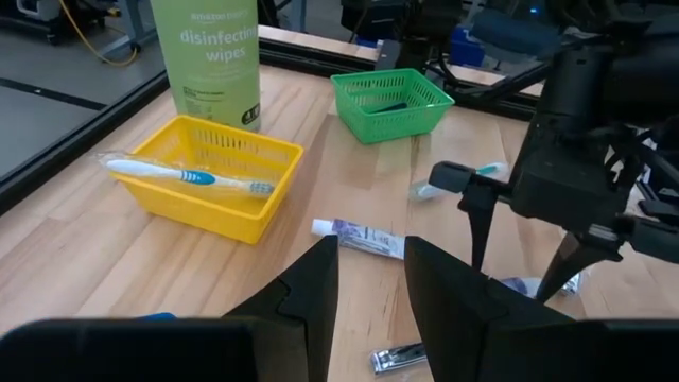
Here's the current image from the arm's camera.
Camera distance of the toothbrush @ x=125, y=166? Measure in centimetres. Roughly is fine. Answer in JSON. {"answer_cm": 31}
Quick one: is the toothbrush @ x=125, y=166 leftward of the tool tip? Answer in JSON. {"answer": true}
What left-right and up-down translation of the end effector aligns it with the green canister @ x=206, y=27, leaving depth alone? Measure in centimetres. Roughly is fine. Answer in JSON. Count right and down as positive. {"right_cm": -15, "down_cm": -10}
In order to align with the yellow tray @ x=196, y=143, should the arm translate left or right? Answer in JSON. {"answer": "left"}
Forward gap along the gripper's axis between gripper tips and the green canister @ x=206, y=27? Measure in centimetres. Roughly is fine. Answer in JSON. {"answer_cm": 28}
